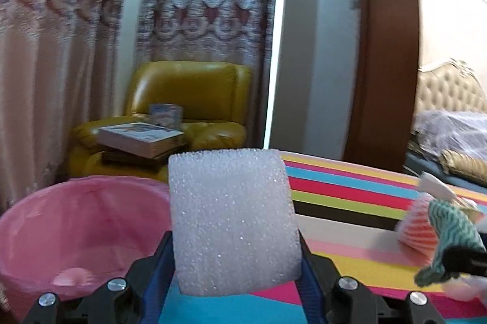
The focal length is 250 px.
How wide is the foam located at (232, 212), so I know how far to open the claw? Answer: Approximately 2.0 inches.
What's the camera's distance to the foam located at (232, 212)? Answer: Around 3.8 inches.
What's the distance to the pink bin located at (76, 234) from the camera position? Answer: About 13.3 inches.
